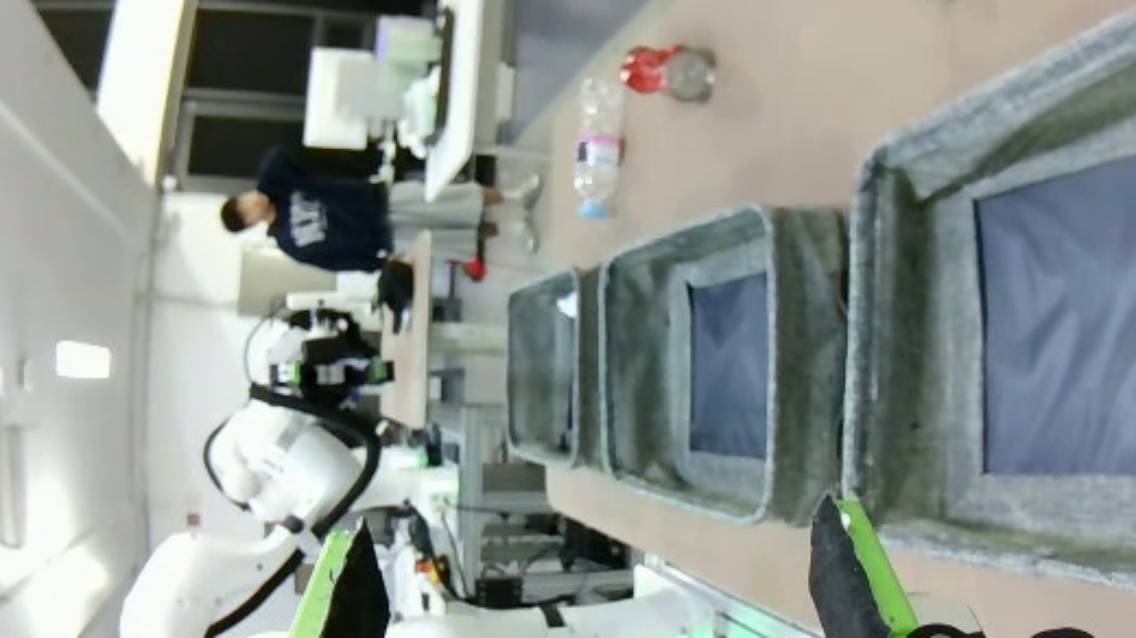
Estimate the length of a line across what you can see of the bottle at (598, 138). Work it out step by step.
Actual span ≈ 16.9 cm
Edges: (598, 79), (598, 217)
Apparent span = 217 − 79 = 138 px
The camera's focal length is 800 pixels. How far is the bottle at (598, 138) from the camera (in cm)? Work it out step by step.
Depth = focal length × actual span ÷ apparent span = 800 × 16.9 ÷ 138 = 98.0 cm
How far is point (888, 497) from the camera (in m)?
0.418
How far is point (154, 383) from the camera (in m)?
5.520
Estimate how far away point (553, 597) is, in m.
2.475
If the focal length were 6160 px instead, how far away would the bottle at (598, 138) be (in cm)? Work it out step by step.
Depth = focal length × actual span ÷ apparent span = 6160 × 16.9 ÷ 138 = 754.4 cm
